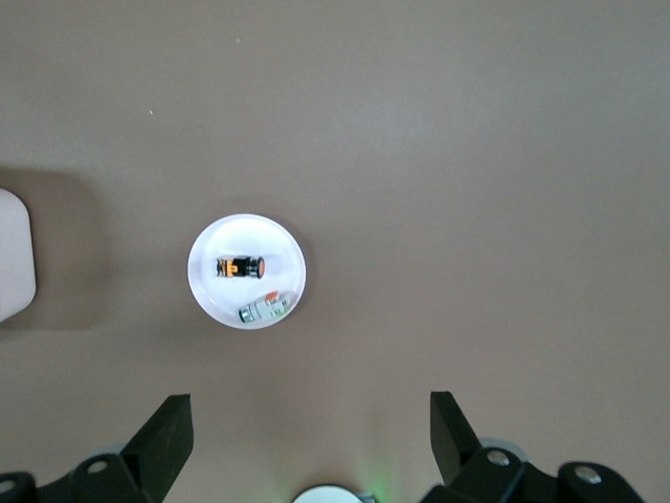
**Depth reading at the point at (248, 152) (centimetres)?**
62.2

**I want to know how far the point at (637, 446) is from the camera. In centimetres, please.**
73.8

**If you measured straight from the point at (135, 309) to the point at (637, 446) with a ruler, what would you get (centimetres)?**
92.2

**depth of the point at (590, 358)
In centimetres, please.**
70.3

**In this picture, how far from the camera is the point at (397, 63) (centimetres)?**
60.7

**Along the viewing direction, how far away is the point at (135, 309) (centimetres)?**
66.0

